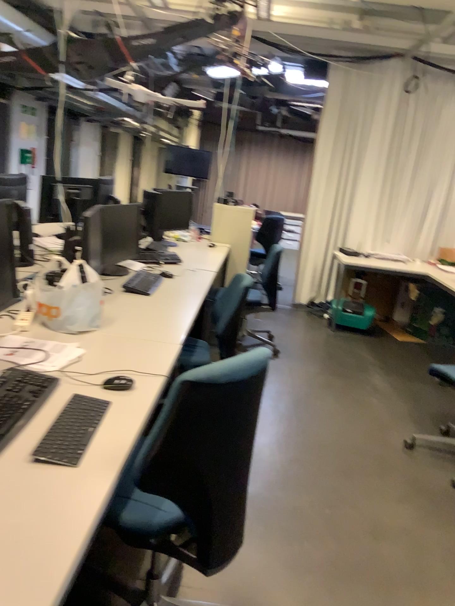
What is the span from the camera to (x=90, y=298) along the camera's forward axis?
81.7 inches

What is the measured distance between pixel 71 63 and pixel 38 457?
314 centimetres

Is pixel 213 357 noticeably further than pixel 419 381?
No

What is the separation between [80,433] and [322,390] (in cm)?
259

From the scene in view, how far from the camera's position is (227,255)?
179 inches

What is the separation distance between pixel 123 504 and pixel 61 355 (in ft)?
2.10

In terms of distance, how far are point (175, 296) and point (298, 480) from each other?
1.16 meters

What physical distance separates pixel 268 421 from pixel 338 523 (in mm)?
917

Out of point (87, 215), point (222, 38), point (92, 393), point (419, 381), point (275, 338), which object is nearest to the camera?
point (92, 393)

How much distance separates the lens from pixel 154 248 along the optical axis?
3662mm

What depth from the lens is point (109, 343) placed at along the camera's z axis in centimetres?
199

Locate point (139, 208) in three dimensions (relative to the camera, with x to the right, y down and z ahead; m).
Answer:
(-0.65, -0.68, 3.69)

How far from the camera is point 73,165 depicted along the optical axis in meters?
3.95

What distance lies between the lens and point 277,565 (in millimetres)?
1939

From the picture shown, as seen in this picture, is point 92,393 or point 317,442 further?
point 317,442

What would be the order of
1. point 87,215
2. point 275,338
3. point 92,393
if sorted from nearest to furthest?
point 92,393 < point 87,215 < point 275,338

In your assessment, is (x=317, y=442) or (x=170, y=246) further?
(x=170, y=246)

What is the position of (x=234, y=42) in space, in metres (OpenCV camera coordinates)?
(0.03, -1.45, 2.83)

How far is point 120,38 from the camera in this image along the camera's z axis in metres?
3.31

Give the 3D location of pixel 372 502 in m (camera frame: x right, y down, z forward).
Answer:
(0.69, 0.96, 2.41)

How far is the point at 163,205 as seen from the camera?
452cm

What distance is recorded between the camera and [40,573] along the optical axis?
0.86 meters

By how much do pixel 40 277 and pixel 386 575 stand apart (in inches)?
72.6
